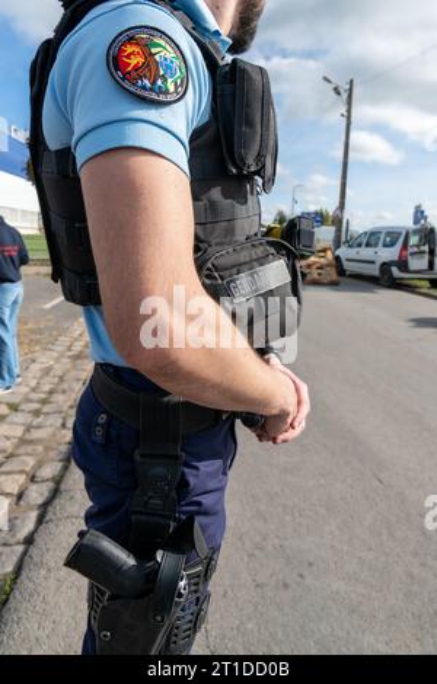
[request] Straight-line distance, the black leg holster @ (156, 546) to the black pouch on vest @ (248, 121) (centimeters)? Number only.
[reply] 62.6
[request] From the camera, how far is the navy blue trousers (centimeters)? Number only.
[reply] 118.3
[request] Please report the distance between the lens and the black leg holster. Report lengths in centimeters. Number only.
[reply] 114.8
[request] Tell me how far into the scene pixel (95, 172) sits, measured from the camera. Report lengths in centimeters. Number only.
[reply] 90.9
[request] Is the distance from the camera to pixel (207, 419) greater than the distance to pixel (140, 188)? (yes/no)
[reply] yes
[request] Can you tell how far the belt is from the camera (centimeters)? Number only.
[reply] 115.7
